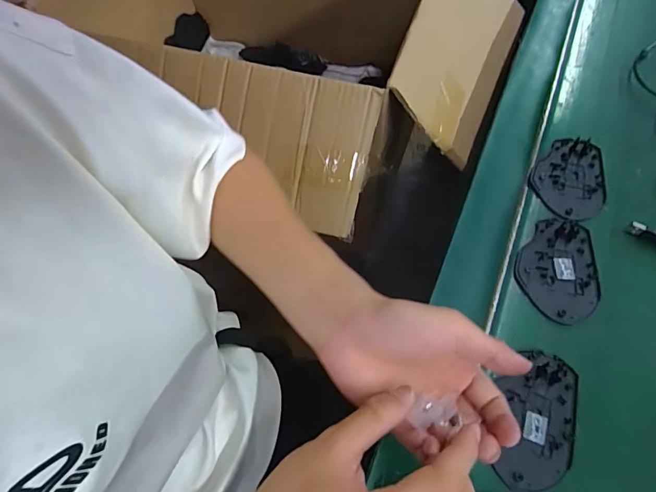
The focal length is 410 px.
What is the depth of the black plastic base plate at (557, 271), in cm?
40.3
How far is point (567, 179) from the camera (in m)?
0.454
